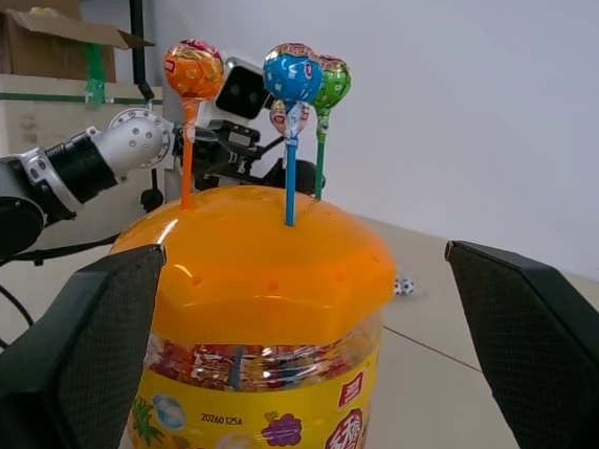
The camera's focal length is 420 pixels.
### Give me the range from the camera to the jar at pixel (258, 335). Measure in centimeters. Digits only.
16.5

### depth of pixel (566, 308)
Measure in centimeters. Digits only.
6.7

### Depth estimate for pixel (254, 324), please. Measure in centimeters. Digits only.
16.3

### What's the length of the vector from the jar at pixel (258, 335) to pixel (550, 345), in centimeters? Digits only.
11.7

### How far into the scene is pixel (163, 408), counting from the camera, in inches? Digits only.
7.8

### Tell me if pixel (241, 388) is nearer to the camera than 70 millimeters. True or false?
False.

